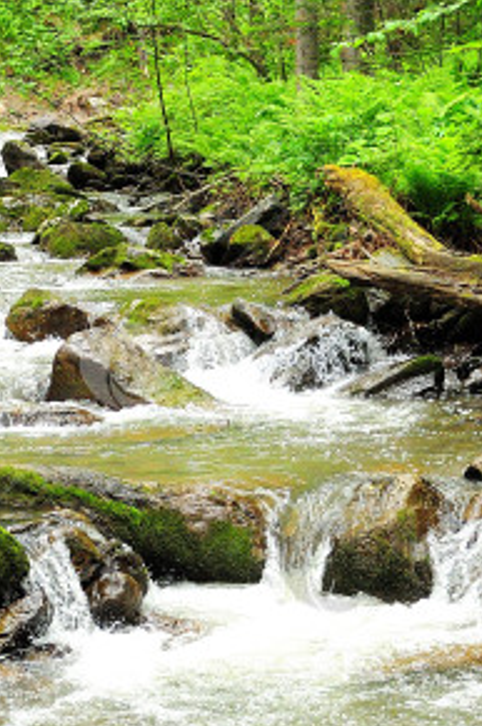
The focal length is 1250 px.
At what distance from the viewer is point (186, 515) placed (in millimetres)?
8442

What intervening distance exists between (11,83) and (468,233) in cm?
2608

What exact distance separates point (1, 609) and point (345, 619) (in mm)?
2073

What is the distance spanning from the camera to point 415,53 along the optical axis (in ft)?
69.5

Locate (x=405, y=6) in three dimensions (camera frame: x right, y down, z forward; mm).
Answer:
(3101, -6703, 22900)

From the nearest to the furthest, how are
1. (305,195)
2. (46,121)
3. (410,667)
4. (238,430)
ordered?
(410,667) → (238,430) → (305,195) → (46,121)

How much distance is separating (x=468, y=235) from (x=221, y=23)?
30.7 feet

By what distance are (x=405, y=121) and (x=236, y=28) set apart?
8.60 meters

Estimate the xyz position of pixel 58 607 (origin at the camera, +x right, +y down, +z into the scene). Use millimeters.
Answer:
(-1057, 1404, 7533)

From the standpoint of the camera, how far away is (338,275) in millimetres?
13650

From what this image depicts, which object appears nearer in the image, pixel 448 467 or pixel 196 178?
pixel 448 467

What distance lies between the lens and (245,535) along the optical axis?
842cm

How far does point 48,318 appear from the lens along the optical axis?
14.1 m

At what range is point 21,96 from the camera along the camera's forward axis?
39.5 metres

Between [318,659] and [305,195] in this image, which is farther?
[305,195]

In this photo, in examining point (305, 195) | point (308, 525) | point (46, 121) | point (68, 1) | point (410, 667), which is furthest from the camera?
point (46, 121)

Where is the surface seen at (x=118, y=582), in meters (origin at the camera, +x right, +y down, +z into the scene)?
(-0.72, 1.29, 7.67)

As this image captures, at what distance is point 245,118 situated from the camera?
21.3 metres

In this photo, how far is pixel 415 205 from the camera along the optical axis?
14720 mm

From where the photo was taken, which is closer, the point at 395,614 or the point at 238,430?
the point at 395,614

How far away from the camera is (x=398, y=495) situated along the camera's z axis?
27.5ft

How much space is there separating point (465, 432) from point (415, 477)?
2.17 m

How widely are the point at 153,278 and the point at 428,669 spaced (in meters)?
10.6
